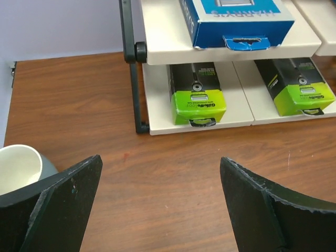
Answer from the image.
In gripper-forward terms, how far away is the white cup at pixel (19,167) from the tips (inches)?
Close to 3.4 in.
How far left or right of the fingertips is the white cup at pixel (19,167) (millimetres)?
Should be 231 mm left.
